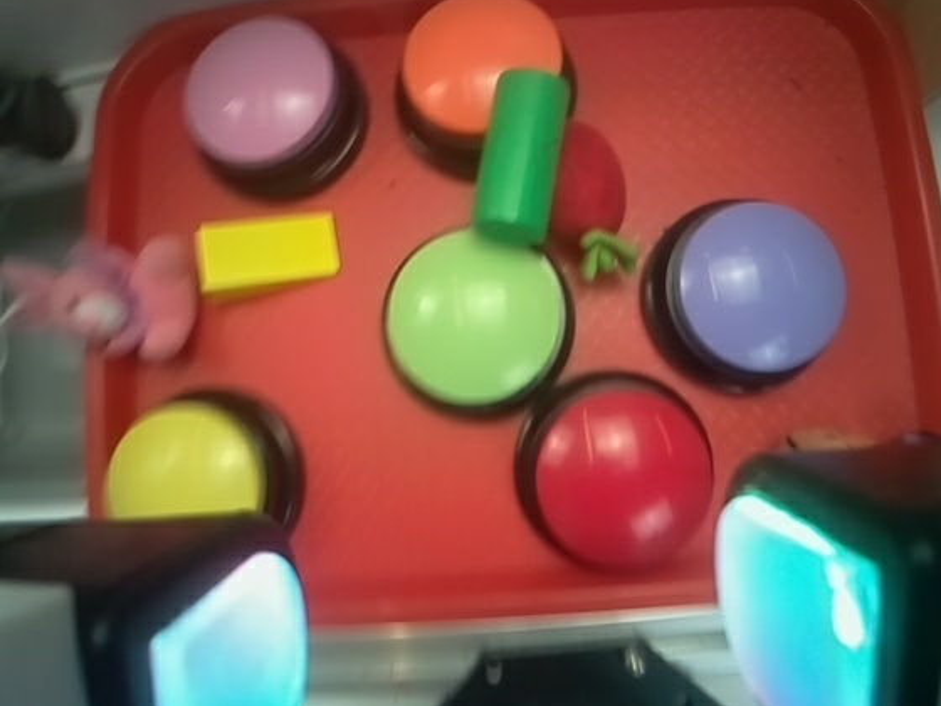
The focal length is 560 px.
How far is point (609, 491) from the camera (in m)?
0.223
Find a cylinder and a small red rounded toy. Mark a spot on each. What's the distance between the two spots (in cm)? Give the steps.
Cylinder: pixel (520, 155), depth ≈ 20.3 cm
Small red rounded toy: pixel (587, 179), depth ≈ 22.0 cm
Difference across the image ≈ 2.7 cm
Depth difference = 22.0 - 20.3 = 1.7 cm
Straight-line distance = √(difference across the image² + depth difference²) = √(2.7² + 1.7²) = 3.2 cm
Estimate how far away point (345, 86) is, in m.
0.254
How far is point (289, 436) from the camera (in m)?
0.252
